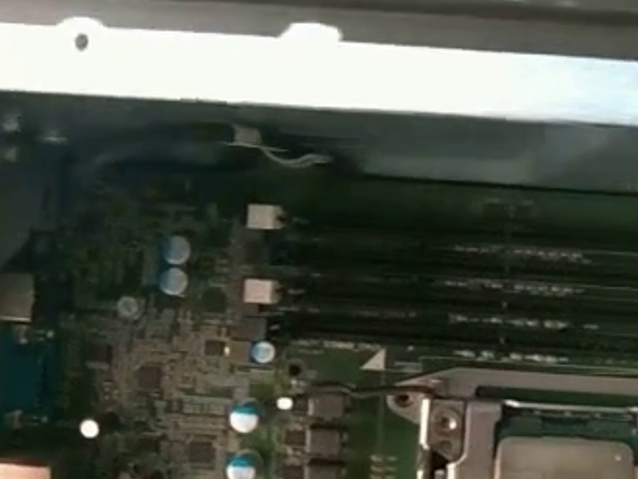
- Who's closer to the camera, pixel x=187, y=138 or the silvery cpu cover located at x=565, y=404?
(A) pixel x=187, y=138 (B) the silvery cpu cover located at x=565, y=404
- A
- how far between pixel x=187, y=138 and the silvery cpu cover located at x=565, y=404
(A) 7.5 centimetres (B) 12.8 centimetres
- B
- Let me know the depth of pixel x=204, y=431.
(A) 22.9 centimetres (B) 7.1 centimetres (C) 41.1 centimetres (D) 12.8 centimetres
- A
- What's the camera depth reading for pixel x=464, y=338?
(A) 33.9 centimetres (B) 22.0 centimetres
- B
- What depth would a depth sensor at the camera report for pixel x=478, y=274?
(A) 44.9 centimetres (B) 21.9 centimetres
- B
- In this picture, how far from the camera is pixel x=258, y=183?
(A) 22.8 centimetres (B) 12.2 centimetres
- A
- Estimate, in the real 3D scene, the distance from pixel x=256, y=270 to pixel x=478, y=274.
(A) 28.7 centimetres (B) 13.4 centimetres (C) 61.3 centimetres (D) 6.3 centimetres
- D
